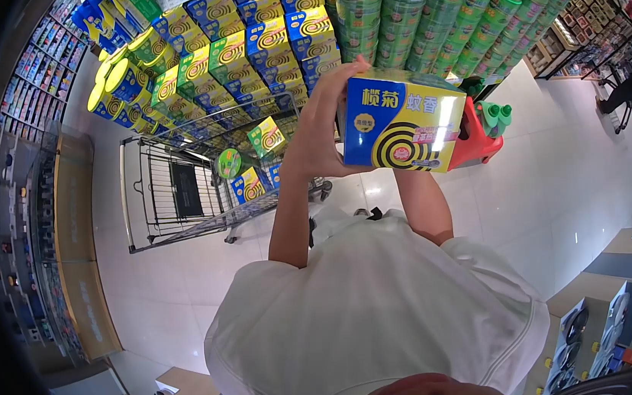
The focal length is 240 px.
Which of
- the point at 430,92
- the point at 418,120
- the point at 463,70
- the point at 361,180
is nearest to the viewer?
the point at 430,92

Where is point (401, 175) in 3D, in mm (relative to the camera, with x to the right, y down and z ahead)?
(154, -39, 402)

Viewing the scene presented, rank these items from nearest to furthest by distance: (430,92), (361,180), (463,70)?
(430,92) → (463,70) → (361,180)

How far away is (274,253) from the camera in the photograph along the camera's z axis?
16.27 inches

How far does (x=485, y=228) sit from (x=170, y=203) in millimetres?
1897

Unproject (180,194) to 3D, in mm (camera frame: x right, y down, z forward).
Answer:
(-620, 0, 942)

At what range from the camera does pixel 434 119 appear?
0.740ft

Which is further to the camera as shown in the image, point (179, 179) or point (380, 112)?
point (179, 179)

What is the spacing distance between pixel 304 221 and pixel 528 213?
1.95 metres

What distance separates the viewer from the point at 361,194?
60.76 inches

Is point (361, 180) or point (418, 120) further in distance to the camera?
point (361, 180)

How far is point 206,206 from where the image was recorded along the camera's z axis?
3.511 feet

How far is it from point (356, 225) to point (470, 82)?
50.67 inches

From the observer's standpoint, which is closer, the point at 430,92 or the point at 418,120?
the point at 430,92

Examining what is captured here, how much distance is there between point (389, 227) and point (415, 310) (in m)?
0.24

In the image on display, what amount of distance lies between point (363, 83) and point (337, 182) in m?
1.36

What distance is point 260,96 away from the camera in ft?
2.80

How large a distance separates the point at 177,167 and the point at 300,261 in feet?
2.87

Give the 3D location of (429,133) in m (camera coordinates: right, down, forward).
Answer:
(0.128, -0.071, 0.237)

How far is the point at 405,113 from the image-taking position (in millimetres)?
228

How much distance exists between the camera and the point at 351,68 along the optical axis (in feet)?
0.71

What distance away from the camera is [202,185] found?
3.599 ft

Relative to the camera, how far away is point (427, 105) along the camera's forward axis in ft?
0.71
